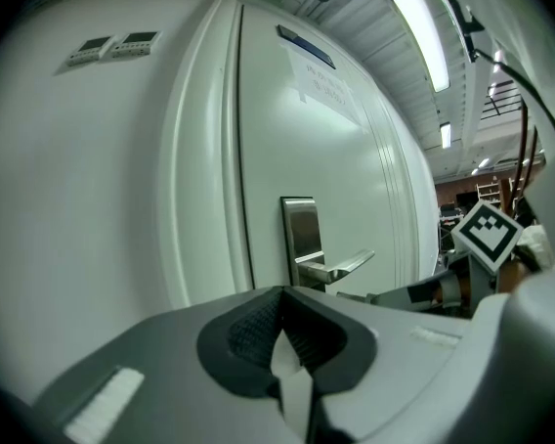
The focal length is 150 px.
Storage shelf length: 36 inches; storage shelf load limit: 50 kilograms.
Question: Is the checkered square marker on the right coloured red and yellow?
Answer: No, it is black and white.

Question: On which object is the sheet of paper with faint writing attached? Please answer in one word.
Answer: Door

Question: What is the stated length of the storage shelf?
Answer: The stated length of the storage shelf is 36 inches.

Question: Which lies at the greater depth: the lock plate at (302, 234) or the spot at pixel (156, 226)?
Answer: lock plate at (302, 234)

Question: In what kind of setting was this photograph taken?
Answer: An indoor workshop or laboratory.

Question: Based on this photo, what's the distance between the spot at pixel (156, 226) and the lock plate at (302, 234) in metres?
Answer: 0.194

Question: Is the spot at pixel (302, 105) nearer the camera than the spot at pixel (354, 194), or is it the reverse?
Answer: spot at pixel (302, 105)

Question: Which one's nearer, the spot at pixel (166, 244) or the spot at pixel (398, 257)?
Answer: spot at pixel (166, 244)

